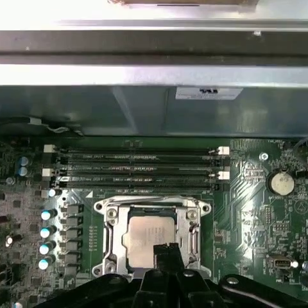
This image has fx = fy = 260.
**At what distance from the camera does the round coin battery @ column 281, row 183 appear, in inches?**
roughly 8.6 in

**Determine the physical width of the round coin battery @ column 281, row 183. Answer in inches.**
roughly 0.9 in

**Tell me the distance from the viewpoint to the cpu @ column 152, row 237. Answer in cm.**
roughly 21.5 cm

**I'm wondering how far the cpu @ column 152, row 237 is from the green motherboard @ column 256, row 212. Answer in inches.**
roughly 3.7 in

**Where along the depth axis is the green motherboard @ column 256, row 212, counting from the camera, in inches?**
roughly 8.8 in

